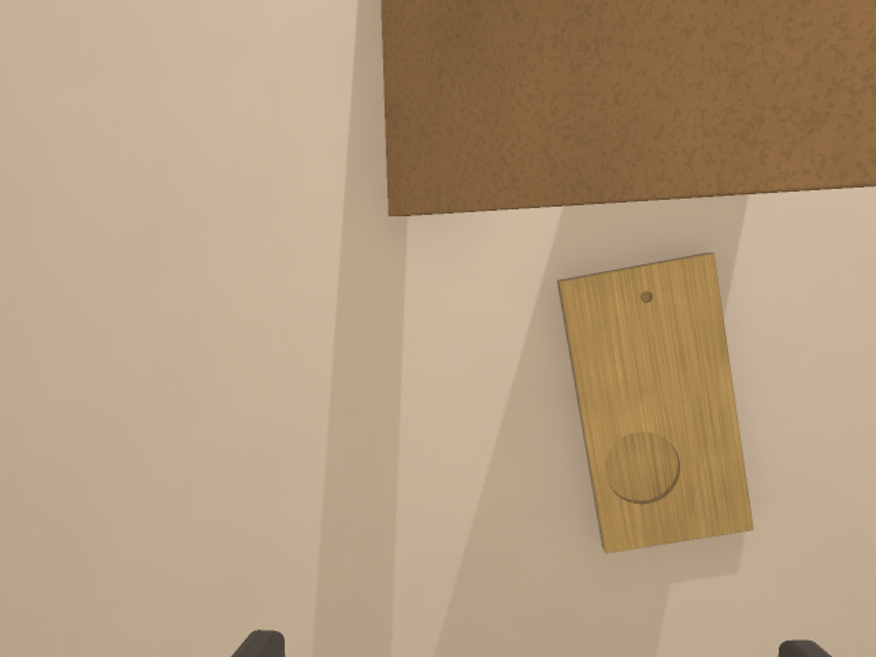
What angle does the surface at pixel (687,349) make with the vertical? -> 90°
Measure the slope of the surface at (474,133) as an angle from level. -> 54°
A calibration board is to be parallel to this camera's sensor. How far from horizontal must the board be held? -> 8°
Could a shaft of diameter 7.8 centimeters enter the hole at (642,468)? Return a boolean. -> false
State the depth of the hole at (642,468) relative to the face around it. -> 0.5 centimeters
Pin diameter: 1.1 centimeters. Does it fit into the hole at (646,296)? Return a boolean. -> false
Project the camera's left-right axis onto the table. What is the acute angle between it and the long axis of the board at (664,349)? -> 79°
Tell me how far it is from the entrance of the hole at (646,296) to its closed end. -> 0.4 centimeters
